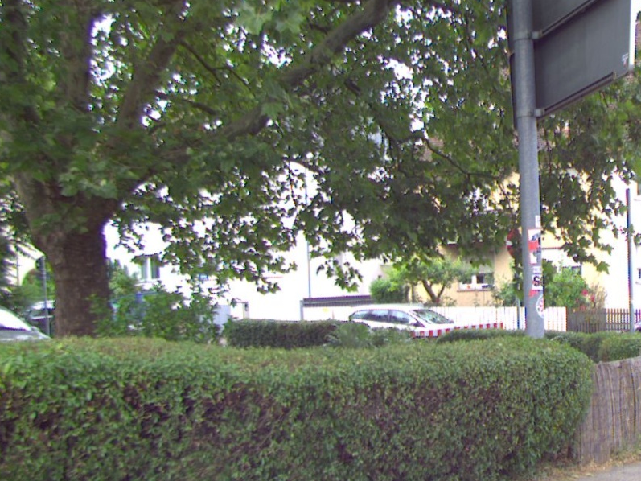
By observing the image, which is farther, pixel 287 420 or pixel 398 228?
pixel 398 228

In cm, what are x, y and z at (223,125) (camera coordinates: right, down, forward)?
(-101, -120, 928)

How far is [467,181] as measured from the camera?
11.0 m

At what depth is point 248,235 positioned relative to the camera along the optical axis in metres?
12.6

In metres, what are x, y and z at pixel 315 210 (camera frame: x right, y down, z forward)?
(-0.03, -0.31, 8.75)

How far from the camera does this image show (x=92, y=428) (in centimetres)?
399

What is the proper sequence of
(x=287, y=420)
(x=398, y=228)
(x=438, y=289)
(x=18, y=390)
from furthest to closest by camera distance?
(x=438, y=289) > (x=398, y=228) > (x=287, y=420) > (x=18, y=390)

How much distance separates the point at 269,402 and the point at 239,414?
170 millimetres

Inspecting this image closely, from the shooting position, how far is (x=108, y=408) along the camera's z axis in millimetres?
4036

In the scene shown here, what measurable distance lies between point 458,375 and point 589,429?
2.09 m

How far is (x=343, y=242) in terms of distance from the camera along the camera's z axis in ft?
38.4

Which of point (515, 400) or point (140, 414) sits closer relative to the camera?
point (140, 414)

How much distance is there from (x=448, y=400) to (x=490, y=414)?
0.37m

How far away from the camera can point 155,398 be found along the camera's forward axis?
3.98m

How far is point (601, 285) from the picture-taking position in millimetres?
27566

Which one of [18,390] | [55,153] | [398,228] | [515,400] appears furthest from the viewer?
[398,228]

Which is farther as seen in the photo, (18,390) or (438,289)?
(438,289)

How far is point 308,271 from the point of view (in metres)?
36.4

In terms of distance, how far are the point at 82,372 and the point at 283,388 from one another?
3.32ft

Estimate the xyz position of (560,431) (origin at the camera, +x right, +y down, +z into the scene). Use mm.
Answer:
(1826, 1393, 5798)

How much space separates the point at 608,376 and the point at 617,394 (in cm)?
19

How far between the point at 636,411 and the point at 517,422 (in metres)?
2.13

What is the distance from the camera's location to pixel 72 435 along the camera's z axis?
3.98 m
